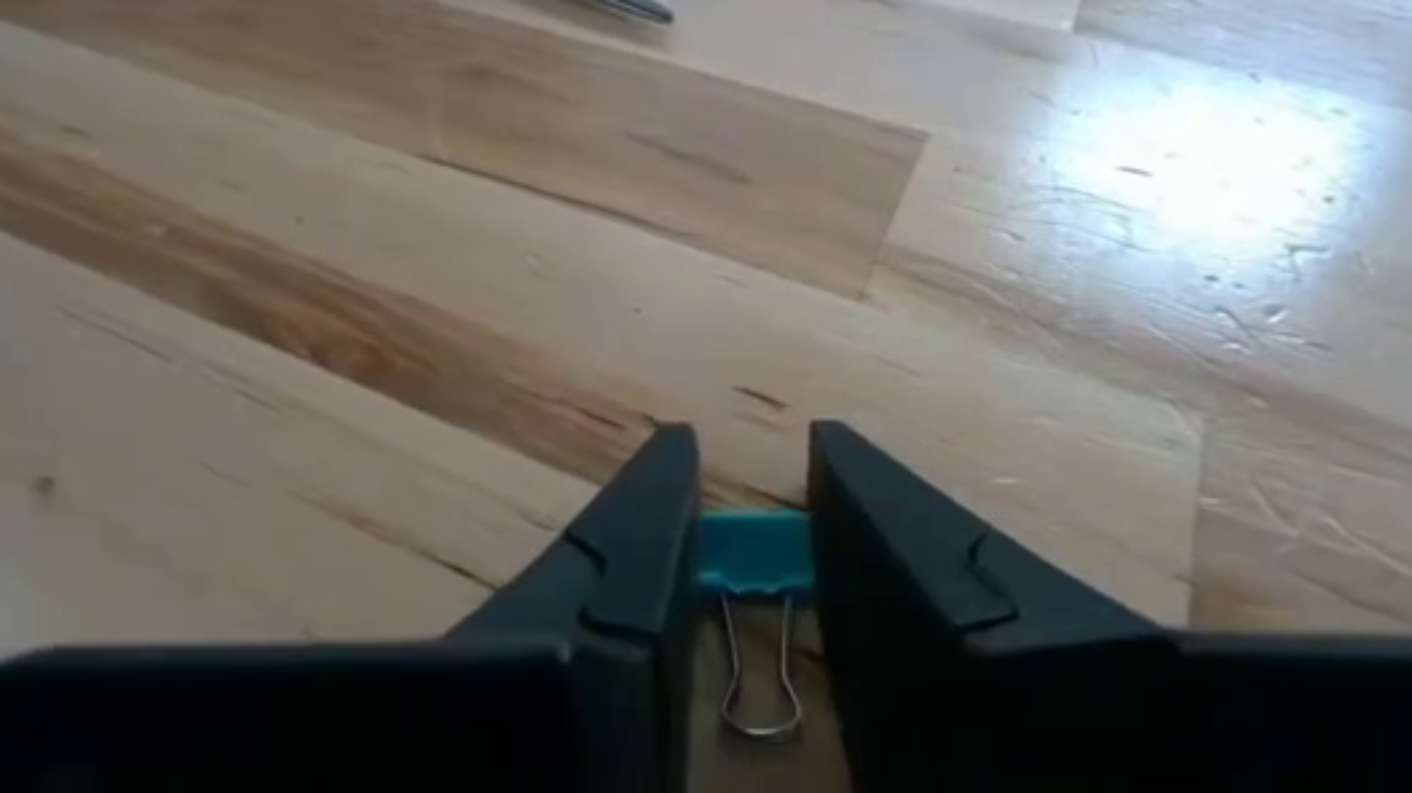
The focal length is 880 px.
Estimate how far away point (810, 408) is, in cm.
11.9
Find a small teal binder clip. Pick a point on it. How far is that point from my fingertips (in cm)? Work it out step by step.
Where the fingertips would meet: at (756, 464), depth: about 10.9 cm
Small teal binder clip: at (756, 563), depth: about 10.3 cm
Forward = object depth - fingertip depth = 10.3 - 10.9 = -0.6 cm
Right of the fingertips: about -0.1 cm
Down from the fingertips: about 1.1 cm
Straight-line distance = sqrt(forward^2 + right^2 + down^2) = sqrt((-0.6)^2 + (-0.1)^2 + 1.1^2) = 1.3 cm
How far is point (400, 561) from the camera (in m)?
0.11
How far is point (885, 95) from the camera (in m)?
0.16
